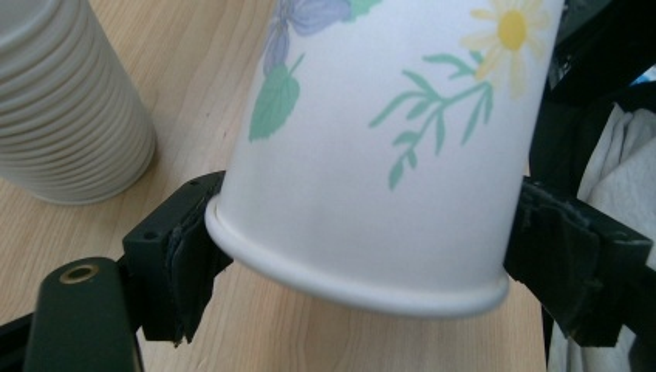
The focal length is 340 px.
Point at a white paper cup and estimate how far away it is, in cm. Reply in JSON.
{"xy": [365, 203], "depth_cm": 6.4}
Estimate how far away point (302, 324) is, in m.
0.173
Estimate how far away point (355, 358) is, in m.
0.171
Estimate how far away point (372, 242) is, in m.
0.065
